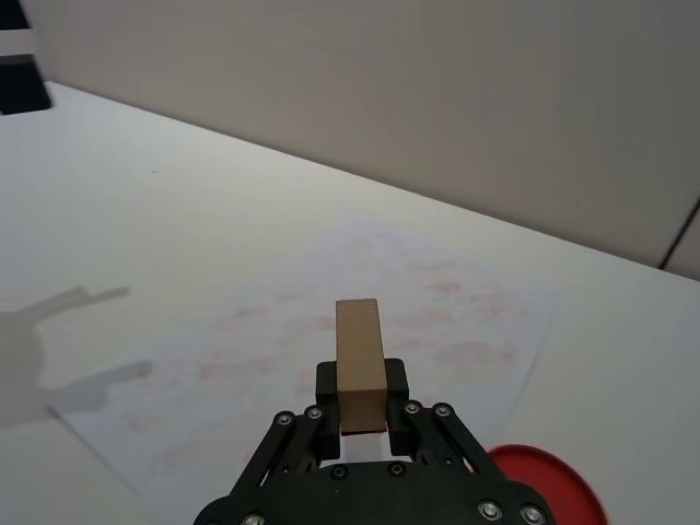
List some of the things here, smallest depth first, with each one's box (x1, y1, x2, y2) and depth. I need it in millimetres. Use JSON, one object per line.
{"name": "red plate", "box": [489, 445, 608, 525], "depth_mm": 210}
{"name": "white paper sheet", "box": [52, 221, 553, 525], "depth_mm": 305}

